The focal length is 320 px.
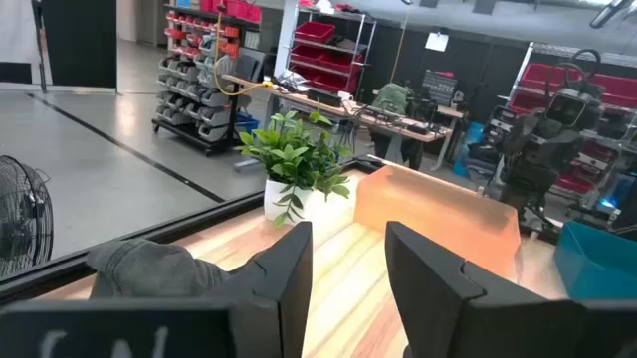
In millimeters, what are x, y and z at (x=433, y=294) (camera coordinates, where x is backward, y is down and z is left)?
(-70, 25, -25)

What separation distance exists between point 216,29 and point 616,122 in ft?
12.63

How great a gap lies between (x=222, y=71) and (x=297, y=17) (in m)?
2.67

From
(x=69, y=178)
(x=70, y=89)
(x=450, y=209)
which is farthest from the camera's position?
(x=70, y=89)

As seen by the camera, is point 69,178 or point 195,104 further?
point 195,104

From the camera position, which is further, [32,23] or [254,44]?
[32,23]

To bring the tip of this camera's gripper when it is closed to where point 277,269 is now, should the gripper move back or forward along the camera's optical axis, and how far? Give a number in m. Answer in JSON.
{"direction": "back", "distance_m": 0.038}

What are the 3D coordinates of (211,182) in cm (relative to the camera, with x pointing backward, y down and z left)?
(-260.5, 0.4, 88.7)

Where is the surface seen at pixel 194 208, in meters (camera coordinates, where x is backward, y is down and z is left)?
(-2.184, 0.179, 0.859)

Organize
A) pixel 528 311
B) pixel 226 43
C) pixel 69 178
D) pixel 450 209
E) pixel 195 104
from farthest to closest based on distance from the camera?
pixel 195 104 > pixel 226 43 > pixel 69 178 > pixel 450 209 > pixel 528 311

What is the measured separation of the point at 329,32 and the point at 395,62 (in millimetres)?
1082

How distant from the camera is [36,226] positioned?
1.05 meters

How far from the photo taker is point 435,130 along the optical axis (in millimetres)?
2184

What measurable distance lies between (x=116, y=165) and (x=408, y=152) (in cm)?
252.1

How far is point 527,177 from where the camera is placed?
0.64m

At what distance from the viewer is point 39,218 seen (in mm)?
1049

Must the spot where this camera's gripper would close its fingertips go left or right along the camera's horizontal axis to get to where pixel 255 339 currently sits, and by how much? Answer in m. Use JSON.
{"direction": "left", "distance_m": 0.020}

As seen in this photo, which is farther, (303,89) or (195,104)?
(195,104)

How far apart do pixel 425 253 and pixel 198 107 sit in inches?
132.92

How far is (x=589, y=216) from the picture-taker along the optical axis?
317.0cm

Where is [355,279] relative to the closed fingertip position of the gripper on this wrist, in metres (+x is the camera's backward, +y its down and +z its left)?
(-0.292, 0.103, -0.033)

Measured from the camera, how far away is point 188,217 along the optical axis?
1.386 feet

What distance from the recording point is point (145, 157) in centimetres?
279.0

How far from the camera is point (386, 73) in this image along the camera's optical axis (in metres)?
4.57

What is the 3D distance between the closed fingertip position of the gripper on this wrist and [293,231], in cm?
2.2

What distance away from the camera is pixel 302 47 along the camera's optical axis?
195.42 inches

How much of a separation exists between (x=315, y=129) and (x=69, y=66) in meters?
4.44
